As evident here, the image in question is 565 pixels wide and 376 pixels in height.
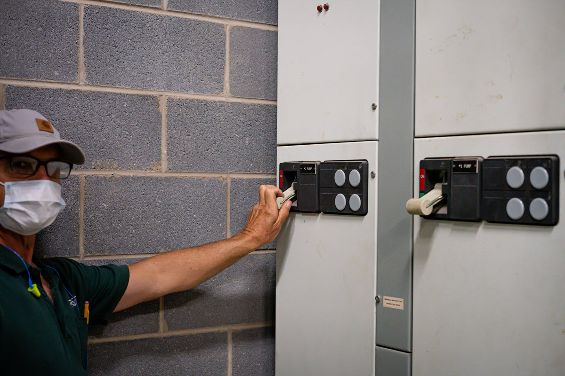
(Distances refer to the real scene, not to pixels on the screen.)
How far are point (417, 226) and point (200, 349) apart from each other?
0.93 metres

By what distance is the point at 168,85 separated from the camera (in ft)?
4.78

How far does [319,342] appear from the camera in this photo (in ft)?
4.22

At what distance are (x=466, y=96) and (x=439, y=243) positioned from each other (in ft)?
1.20

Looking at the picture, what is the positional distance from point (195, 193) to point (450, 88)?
3.01 ft

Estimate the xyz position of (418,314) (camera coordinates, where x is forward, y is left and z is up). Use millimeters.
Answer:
(1070, -354, -330)

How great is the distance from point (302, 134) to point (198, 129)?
15.9 inches

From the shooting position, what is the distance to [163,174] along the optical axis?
4.77 ft

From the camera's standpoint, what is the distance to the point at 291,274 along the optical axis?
1368 millimetres

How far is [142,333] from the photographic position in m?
1.43

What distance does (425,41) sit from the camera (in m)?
1.06

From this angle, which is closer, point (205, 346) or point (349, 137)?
point (349, 137)

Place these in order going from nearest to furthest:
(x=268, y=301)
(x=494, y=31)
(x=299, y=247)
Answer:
(x=494, y=31) < (x=299, y=247) < (x=268, y=301)

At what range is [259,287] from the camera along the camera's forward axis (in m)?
1.59

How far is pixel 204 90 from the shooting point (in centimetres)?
151

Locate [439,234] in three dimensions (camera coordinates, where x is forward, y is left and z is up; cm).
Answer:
(103, -39, -12)

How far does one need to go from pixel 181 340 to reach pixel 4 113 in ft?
3.03

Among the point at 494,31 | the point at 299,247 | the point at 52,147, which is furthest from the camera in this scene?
the point at 299,247

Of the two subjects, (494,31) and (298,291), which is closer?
(494,31)

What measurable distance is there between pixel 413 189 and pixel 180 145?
83cm

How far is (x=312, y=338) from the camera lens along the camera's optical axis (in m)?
1.30

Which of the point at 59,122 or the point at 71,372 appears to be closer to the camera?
the point at 71,372

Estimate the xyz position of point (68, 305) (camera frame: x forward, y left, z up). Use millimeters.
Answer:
(1144, 593, -326)
